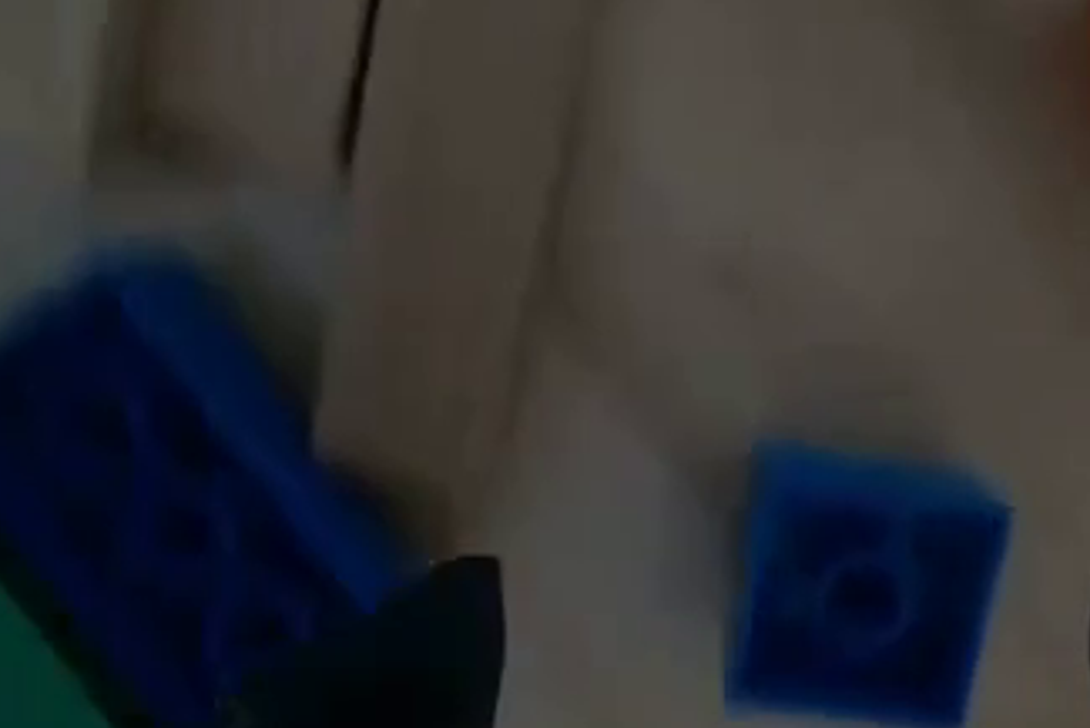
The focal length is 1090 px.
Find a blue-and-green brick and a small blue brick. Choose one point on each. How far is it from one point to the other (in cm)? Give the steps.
Blue-and-green brick: pixel (65, 548), depth ≈ 13.1 cm
Small blue brick: pixel (866, 582), depth ≈ 13.9 cm
Gap across the image ≈ 9.8 cm
Depth gap = 13.9 - 13.1 = 0.8 cm
Straight-line distance = √(gap across the image² + depth gap²) = √(9.8² + 0.8²) = 9.8 cm
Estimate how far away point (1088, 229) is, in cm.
15.2
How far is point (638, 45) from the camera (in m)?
0.145
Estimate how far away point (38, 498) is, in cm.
13.0
